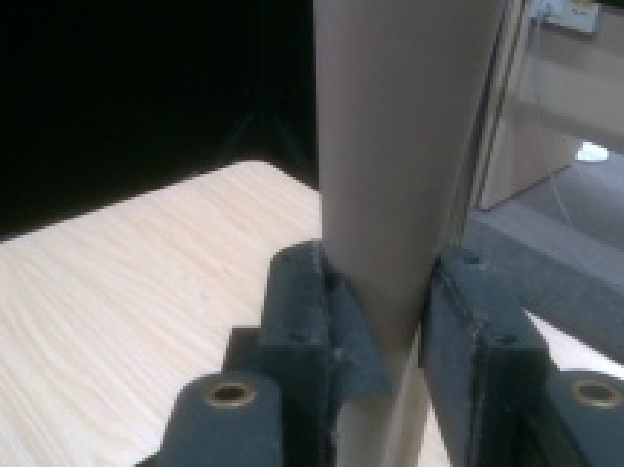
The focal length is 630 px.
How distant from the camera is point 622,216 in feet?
7.527

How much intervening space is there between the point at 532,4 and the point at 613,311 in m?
0.927

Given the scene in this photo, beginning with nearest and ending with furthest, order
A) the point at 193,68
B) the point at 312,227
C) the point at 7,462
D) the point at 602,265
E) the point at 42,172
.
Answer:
1. the point at 7,462
2. the point at 312,227
3. the point at 42,172
4. the point at 193,68
5. the point at 602,265

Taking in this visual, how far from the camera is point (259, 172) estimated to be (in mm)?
744

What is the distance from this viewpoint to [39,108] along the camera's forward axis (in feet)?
3.604

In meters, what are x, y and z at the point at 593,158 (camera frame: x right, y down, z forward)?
(1.199, -0.320, 2.682)

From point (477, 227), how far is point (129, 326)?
1.819 metres

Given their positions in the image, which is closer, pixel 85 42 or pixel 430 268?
pixel 430 268

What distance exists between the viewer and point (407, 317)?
0.317 feet

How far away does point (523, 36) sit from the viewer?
188.0 cm

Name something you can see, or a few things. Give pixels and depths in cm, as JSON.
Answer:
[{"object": "handle", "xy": [404, 91], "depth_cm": 7.4}]

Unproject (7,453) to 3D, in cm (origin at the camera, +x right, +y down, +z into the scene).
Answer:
(-19.7, 14.3, 40.4)

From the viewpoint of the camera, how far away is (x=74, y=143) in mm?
1169

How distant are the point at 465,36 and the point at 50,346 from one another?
1.584 ft

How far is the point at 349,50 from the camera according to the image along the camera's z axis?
7.3 centimetres

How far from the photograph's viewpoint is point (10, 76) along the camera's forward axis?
1043mm

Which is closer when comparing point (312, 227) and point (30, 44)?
point (312, 227)

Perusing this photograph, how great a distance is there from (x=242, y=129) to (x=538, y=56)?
975mm
